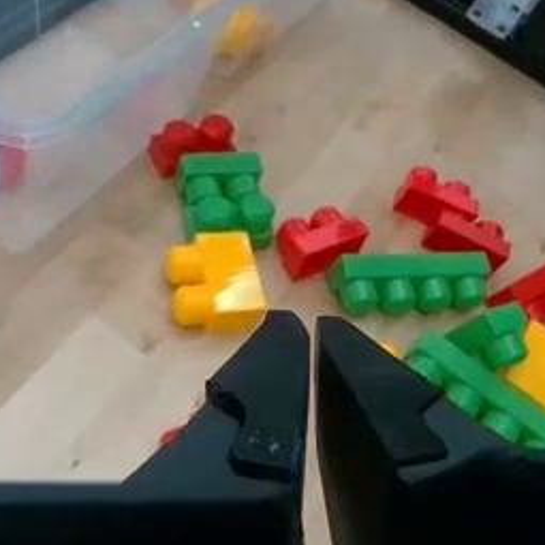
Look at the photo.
Is the yellow block at pixel 210,263's width under 0.02 m? Answer yes or no.
No
Edge to edge, how wide is the green block at pixel 428,283?
0.042 m
Depth estimate for the red block at pixel 315,240, please.
0.504 m
Tell me how far into the scene the green block at pixel 428,283 sits, measured from the camera.
0.517 m
how far apart the red block at pixel 315,240 and the green brick at pixel 490,400
0.161 m
